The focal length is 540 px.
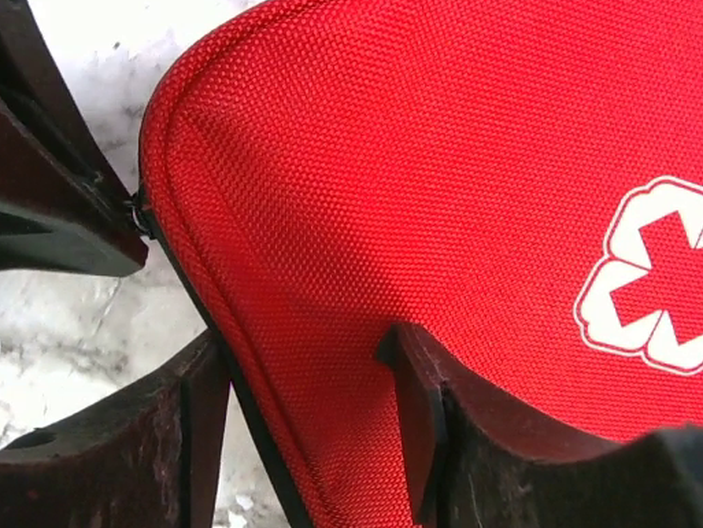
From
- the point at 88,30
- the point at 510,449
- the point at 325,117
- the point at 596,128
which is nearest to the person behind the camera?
the point at 510,449

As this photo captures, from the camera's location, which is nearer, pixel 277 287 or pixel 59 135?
pixel 59 135

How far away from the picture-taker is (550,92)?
15.0 centimetres

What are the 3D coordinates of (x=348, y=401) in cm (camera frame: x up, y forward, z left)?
(-3.7, 14.5, 0.1)

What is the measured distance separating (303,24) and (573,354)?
0.391ft

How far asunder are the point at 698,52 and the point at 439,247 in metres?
0.10

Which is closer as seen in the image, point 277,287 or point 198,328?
point 277,287

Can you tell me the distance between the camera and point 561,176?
154 mm

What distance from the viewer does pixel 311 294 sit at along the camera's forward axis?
13.8 cm

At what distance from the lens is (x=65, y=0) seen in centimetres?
18.5

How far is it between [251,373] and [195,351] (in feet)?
0.08

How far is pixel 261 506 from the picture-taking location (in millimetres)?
237

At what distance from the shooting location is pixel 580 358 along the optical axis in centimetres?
16.3

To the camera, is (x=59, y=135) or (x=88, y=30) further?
(x=88, y=30)

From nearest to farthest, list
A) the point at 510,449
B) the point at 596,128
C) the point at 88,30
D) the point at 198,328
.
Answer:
1. the point at 510,449
2. the point at 596,128
3. the point at 88,30
4. the point at 198,328

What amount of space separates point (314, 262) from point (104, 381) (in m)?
0.12

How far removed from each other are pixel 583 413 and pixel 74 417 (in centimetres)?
14.3

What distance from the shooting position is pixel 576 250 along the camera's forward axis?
0.16m

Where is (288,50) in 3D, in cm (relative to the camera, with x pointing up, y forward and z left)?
(4.9, 12.5, 1.5)

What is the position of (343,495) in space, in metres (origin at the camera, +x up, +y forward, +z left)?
(-0.064, 0.147, 0.002)

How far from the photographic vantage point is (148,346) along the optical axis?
0.696 feet

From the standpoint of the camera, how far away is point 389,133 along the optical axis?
13.7cm
